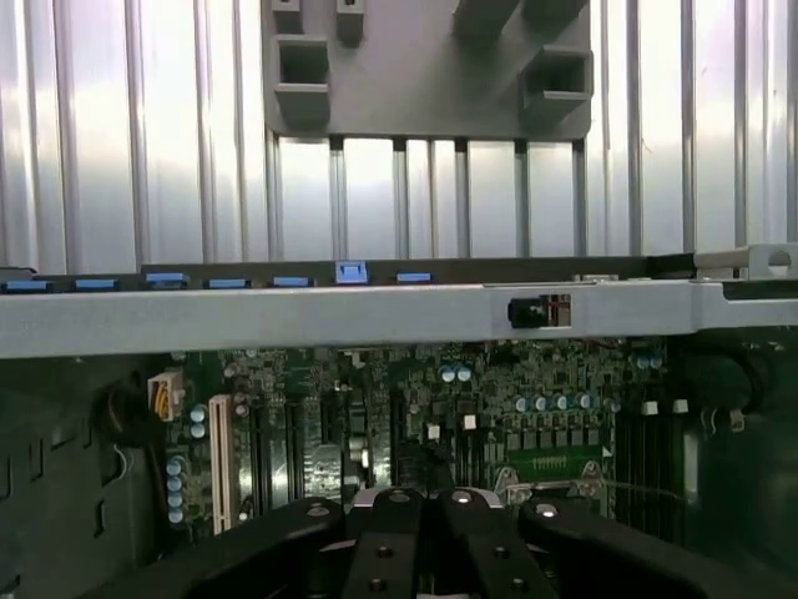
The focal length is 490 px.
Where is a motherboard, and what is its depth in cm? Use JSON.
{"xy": [269, 427], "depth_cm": 28.8}
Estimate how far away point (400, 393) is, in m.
0.295
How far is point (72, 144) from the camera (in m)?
0.286
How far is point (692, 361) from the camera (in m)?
0.307
